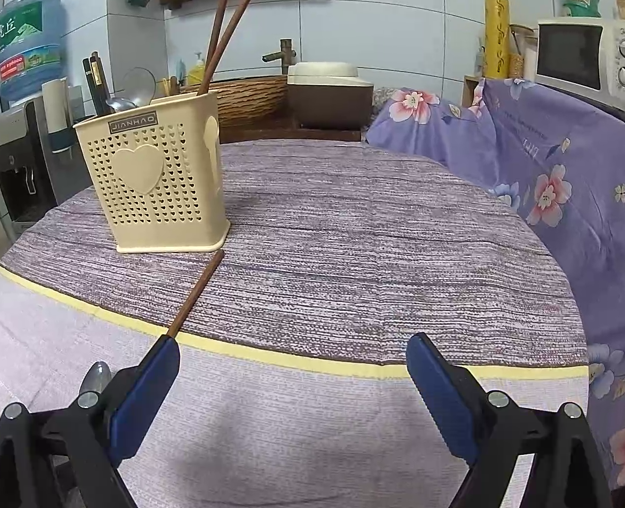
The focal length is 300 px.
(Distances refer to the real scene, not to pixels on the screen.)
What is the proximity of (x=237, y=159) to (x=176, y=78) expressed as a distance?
86.5cm

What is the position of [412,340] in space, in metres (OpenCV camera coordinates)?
(0.040, 0.034, 0.111)

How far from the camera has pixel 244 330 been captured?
21.4cm

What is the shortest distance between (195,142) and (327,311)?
17.7 cm

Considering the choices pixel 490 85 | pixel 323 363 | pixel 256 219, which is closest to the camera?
pixel 323 363

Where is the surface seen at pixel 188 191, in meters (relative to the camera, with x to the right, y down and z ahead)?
(-0.114, -0.058, 0.257)

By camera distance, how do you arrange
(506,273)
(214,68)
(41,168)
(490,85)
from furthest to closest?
(490,85) > (41,168) > (506,273) > (214,68)

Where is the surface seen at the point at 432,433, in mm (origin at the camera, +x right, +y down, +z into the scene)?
(72, 105, 144)

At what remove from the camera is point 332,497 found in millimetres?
117

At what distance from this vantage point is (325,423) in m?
0.155

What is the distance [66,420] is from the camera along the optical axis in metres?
0.050

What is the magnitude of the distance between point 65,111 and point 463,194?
103.0cm

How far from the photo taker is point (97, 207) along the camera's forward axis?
39.5cm

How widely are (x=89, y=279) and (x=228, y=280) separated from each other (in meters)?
0.159

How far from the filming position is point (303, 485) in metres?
0.124

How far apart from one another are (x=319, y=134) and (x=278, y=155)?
0.268 m

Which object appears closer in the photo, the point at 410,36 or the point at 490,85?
the point at 490,85

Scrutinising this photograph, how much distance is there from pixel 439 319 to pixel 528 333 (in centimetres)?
8.4

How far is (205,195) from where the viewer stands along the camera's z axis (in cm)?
26.4

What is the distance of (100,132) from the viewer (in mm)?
211

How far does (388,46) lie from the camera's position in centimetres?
97.2

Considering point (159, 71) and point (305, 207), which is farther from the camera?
point (159, 71)
